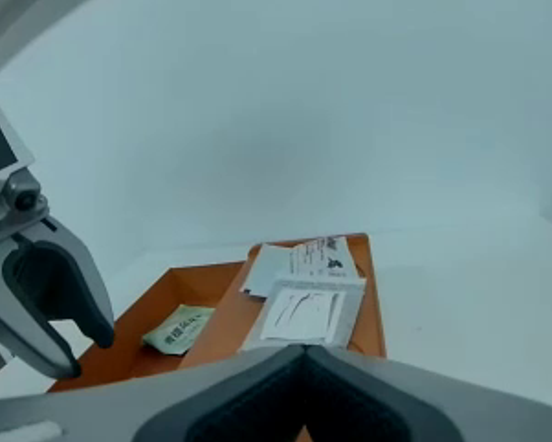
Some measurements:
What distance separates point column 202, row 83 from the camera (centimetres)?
Around 45.6 cm.

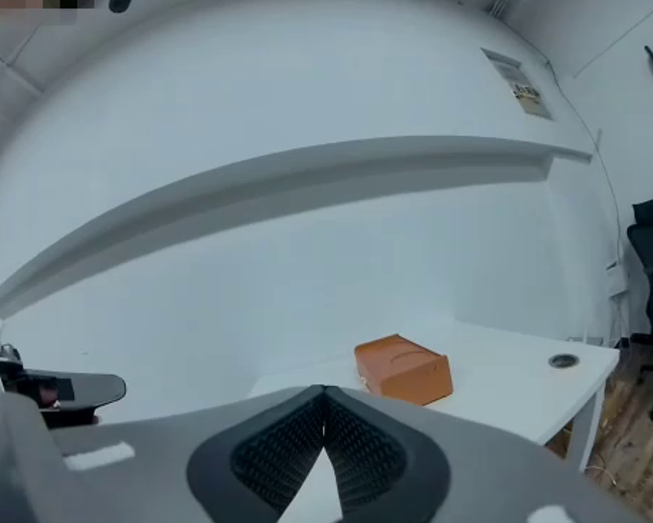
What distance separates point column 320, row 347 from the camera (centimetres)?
Around 75.8 cm.

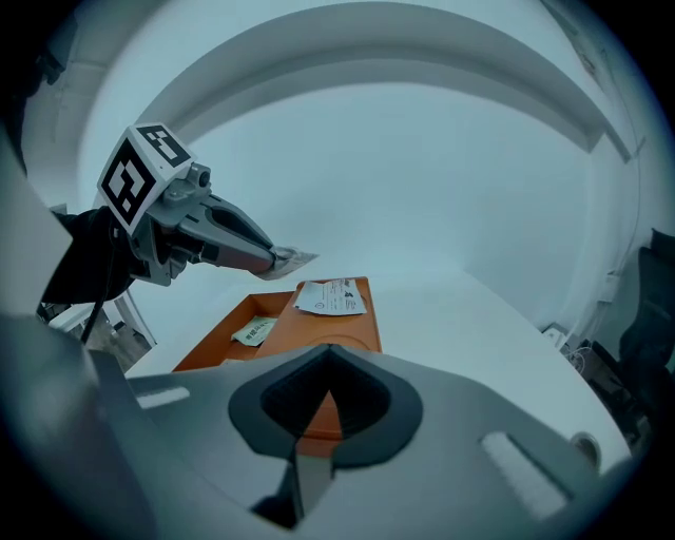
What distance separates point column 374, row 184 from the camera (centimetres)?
Around 39.5 cm.

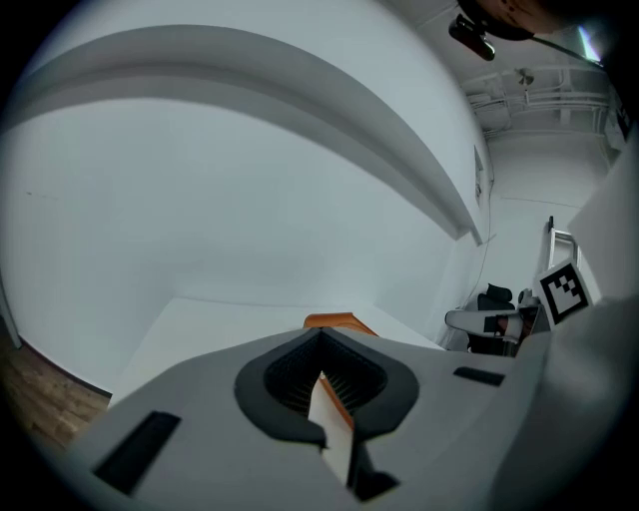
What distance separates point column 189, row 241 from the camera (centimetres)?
Around 33.2 cm.

